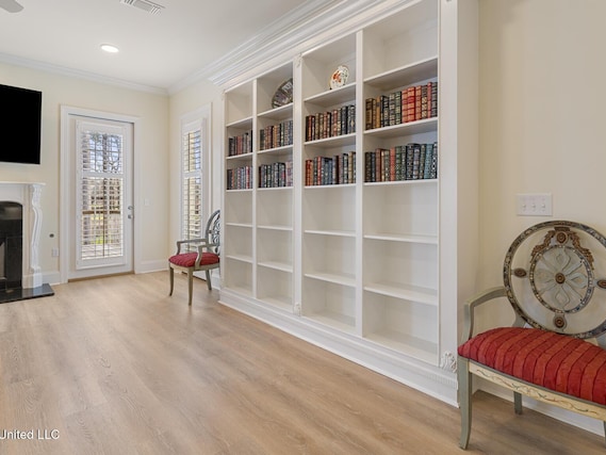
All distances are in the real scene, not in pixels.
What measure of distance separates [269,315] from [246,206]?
1225mm

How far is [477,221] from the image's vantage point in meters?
2.10

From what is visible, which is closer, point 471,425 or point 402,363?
point 471,425

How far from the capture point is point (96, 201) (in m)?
5.04

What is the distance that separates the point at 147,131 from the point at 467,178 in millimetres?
4928

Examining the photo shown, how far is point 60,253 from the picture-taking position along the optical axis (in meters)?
4.77

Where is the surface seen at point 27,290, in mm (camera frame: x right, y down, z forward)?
(-3296, 751, 4282)

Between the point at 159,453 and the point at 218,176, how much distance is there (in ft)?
11.3

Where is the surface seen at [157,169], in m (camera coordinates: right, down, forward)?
(-2.27, -0.90, 5.55)

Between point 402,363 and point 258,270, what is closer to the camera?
point 402,363

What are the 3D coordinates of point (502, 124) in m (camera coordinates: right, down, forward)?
(1.14, -0.59, 2.01)

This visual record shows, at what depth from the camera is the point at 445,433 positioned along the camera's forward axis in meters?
1.69

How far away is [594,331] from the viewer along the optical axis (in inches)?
62.8

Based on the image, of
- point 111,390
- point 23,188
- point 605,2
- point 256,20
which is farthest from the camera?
point 23,188

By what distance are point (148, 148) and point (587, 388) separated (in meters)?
5.69

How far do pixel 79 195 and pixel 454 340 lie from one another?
4.99 metres

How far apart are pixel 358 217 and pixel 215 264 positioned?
2.10 m

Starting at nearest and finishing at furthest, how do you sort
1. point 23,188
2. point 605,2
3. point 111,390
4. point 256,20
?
point 605,2
point 111,390
point 256,20
point 23,188

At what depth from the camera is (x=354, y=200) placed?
2871 millimetres

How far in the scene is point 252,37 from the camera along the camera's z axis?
3.71 meters

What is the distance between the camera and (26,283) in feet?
14.4

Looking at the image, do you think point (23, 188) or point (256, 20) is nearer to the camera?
point (256, 20)

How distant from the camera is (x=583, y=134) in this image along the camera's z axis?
1740 millimetres
